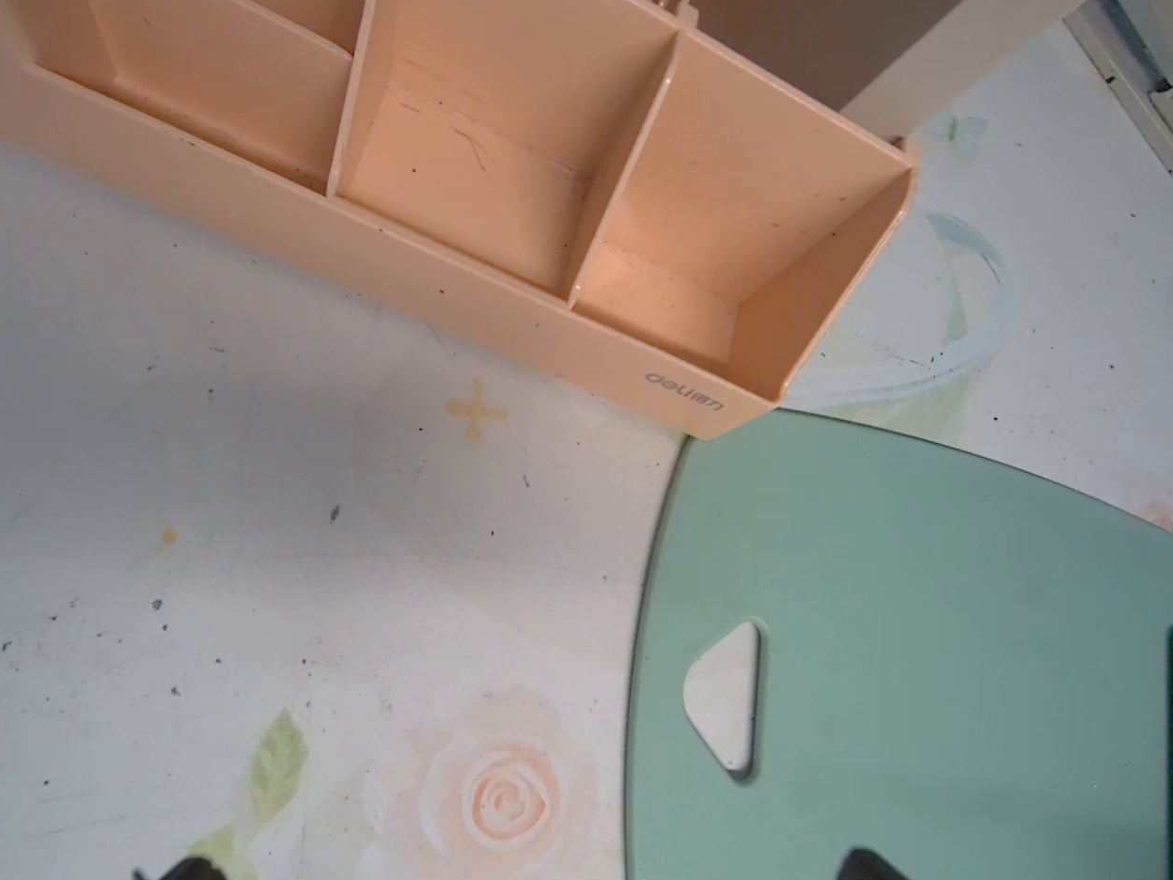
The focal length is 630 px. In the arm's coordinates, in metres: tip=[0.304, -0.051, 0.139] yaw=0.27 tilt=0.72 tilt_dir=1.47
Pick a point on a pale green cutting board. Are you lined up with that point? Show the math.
Pale green cutting board: pixel (963, 604)
Where the gripper would land if lowered vertically: (415, 718)
Gap right in the image ≈ 0.253 m
Gap up in the image ≈ 0.038 m
Image right, in the arm's axes = (cos(yaw), sin(yaw)) = (cos(0.27), sin(0.27)) = (0.964, 0.267)
Image up, in the arm's axes = (-sin(yaw), cos(yaw)) = (-0.267, 0.964)
Move = gap right × image right + gap up × image up = 0.253 × (0.964, 0.267) + 0.038 × (-0.267, 0.964) = (0.234, 0.104) m
New position = tip + move = (0.304, -0.051) + (0.234, 0.104) = (0.538, 0.053) m
Length of the move = √(0.234² + 0.104²) = 0.256 m
Lined up (within 0.02 m)? 0.256 ≥ 0.02, so no
